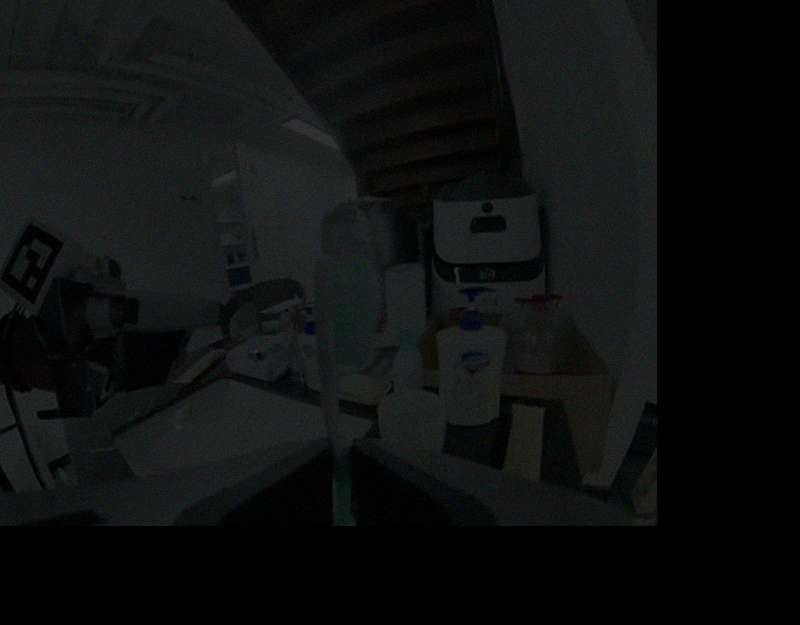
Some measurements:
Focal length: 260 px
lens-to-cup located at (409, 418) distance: 0.3 meters
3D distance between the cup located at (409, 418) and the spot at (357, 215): 1.4 meters
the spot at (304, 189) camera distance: 3.8 meters
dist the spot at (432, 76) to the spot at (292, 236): 2.4 meters
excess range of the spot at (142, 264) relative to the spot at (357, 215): 0.4 meters
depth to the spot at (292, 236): 3.5 meters
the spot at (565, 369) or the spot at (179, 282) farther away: the spot at (179, 282)
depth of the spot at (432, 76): 1.5 meters
